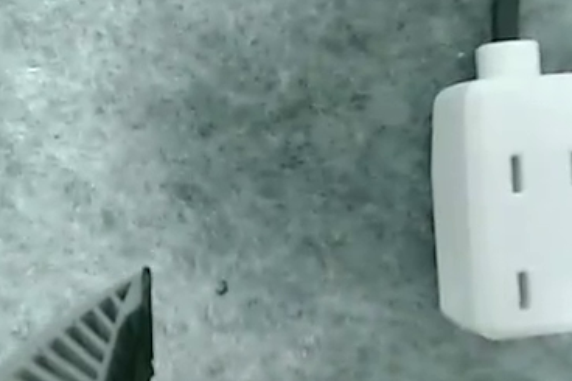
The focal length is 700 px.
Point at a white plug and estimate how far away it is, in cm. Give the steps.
Pixel: (524, 153)
Edges: (514, 40), (534, 335)
Apparent span = sqrt((534 - 514)**2 + (335 - 40)**2) = 296 px
Actual span ~ 5.6 cm
Depth = focal length * actual span / apparent span = 700 * 5.6 / 296 = 13.2 cm
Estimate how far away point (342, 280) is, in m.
0.152
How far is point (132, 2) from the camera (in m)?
0.142
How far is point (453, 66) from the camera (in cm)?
14.7
